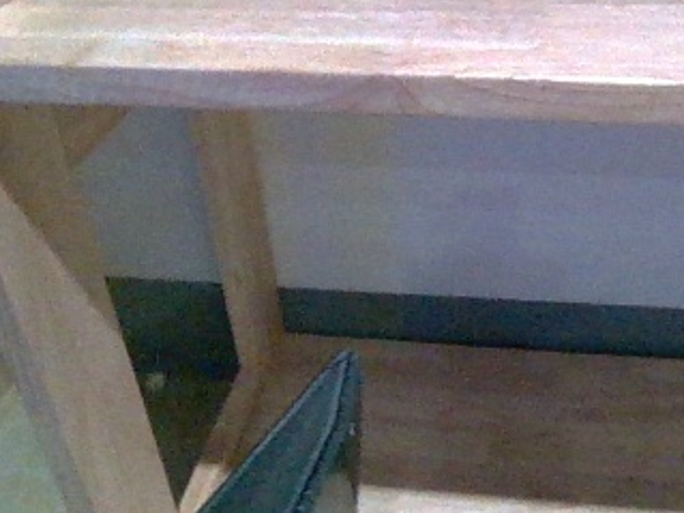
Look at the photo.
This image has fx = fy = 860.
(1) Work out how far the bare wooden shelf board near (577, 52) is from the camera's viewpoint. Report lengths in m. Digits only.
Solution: 0.280
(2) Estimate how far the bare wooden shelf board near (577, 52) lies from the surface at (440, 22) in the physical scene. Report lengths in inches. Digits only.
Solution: 2.2
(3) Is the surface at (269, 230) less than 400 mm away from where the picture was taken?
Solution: No.
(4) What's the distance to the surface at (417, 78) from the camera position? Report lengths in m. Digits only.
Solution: 0.278
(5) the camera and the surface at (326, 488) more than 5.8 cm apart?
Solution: Yes.
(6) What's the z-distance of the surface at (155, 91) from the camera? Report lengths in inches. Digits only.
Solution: 12.1
